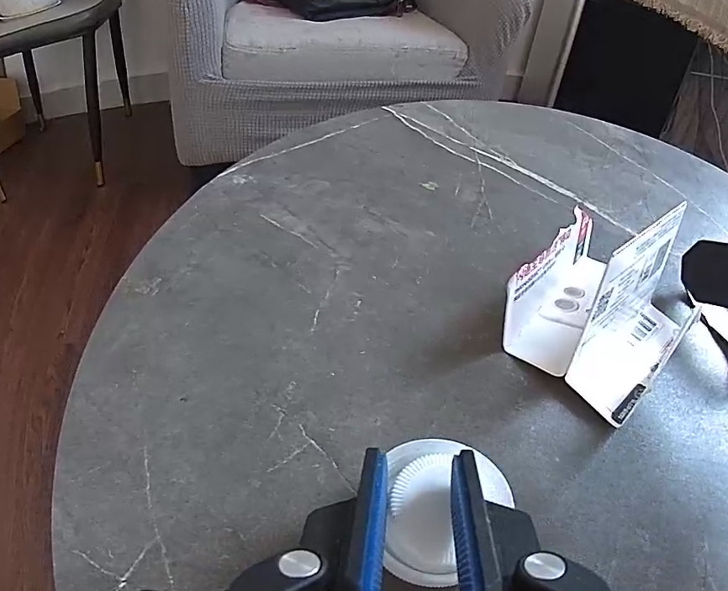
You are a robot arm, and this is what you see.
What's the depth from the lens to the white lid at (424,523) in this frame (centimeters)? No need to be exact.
11 centimeters
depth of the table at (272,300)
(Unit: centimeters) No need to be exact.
19 centimeters
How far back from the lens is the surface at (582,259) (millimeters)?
212 millimeters
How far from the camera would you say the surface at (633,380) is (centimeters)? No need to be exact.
17 centimeters
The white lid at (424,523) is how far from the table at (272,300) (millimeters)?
100 millimeters
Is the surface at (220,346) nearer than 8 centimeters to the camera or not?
nope
